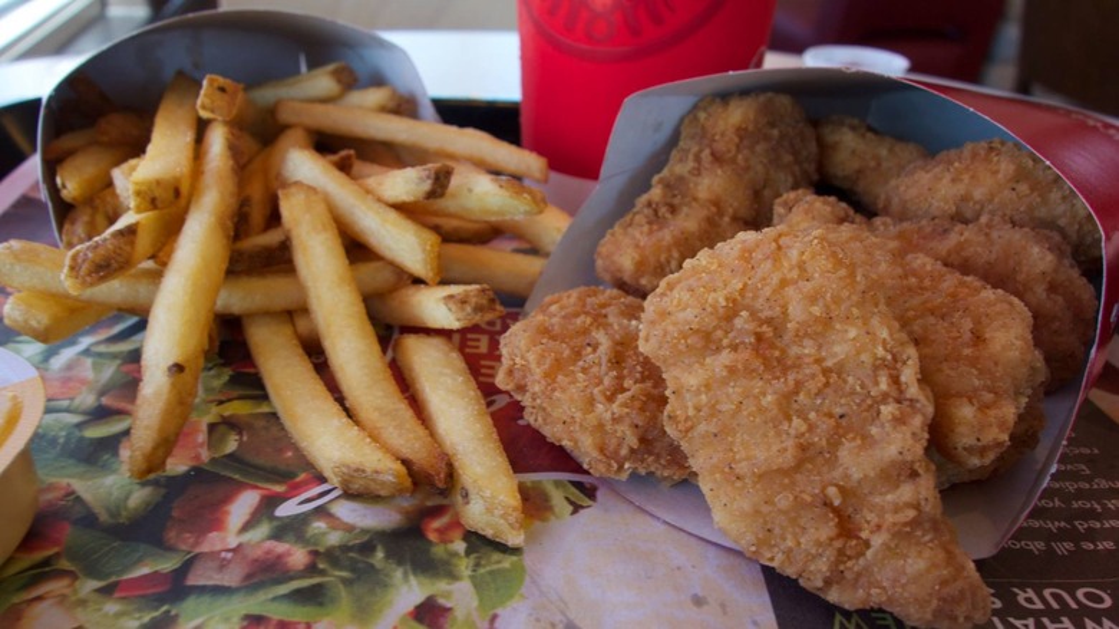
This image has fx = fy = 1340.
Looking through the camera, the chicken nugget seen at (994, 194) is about 29.1 centimetres away.
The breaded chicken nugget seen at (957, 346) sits 25.1 centimetres from the camera.
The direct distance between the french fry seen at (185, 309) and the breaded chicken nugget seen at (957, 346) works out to 15.2 centimetres.
